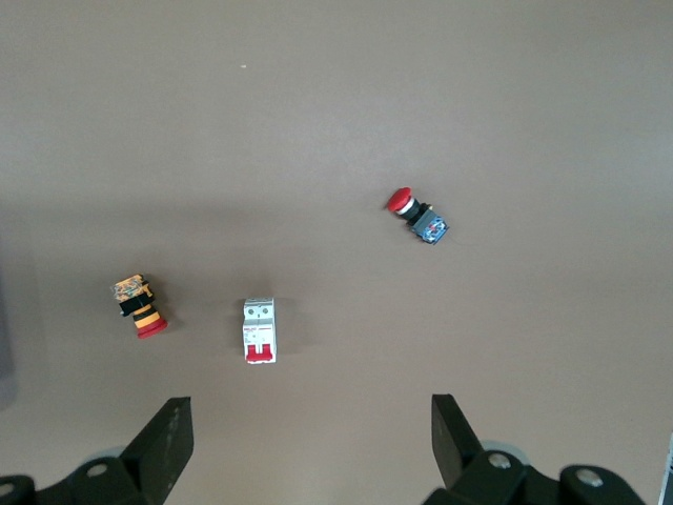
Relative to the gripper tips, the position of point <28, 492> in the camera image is lower.
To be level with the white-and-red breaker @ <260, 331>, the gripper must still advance 317 mm.
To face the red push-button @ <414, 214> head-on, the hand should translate 111 mm to the right and 69 mm up.
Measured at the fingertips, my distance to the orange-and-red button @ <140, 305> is 407 mm.
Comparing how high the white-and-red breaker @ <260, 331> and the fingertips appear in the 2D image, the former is higher.
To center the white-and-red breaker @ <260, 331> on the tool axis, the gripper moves 80 mm to the left and 70 mm down.
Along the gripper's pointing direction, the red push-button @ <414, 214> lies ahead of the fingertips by 364 mm.
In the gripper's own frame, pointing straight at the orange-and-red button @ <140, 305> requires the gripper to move down.
